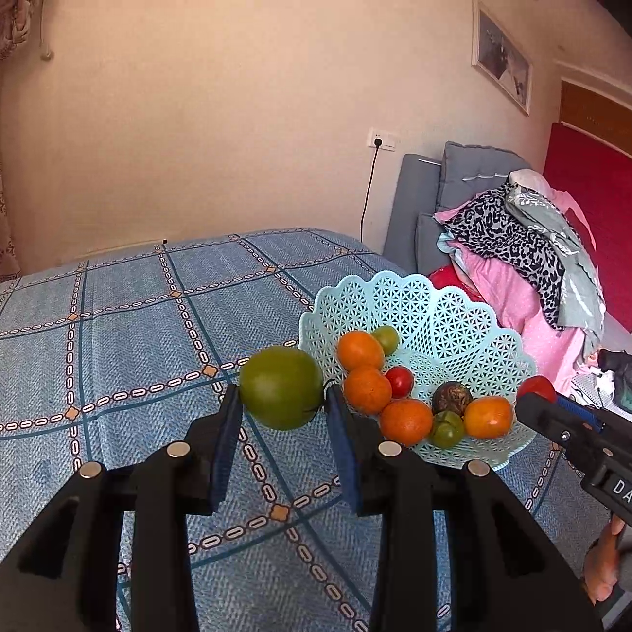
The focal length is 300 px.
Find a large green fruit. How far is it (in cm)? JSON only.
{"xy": [281, 388], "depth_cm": 10.9}
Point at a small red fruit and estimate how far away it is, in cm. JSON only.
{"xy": [399, 382], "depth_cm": 22.2}
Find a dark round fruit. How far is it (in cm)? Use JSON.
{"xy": [451, 397], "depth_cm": 20.8}
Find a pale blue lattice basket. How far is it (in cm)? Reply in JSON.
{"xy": [446, 311], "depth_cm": 28.3}
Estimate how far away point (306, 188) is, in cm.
117.3
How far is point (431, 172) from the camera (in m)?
1.266
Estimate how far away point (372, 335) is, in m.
0.249
